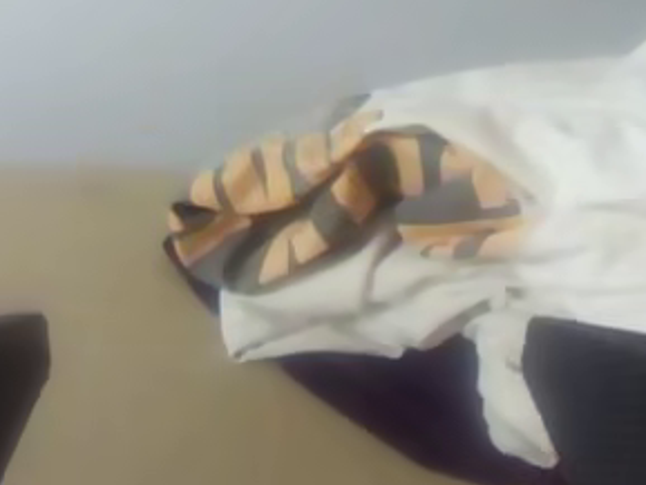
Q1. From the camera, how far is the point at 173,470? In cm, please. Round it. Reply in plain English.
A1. The point at 173,470 appears at a camera distance of 29 centimeters.

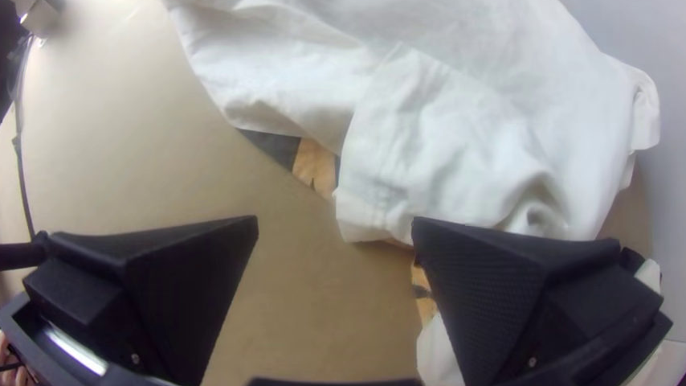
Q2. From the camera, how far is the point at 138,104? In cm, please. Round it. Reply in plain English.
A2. The point at 138,104 appears at a camera distance of 18 centimeters.

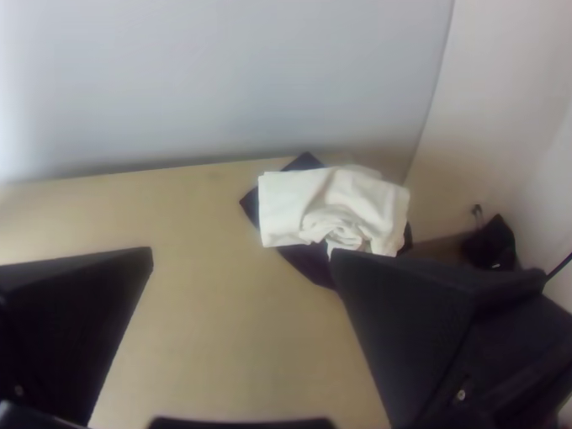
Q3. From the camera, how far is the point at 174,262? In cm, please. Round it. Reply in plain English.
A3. The point at 174,262 appears at a camera distance of 47 centimeters.

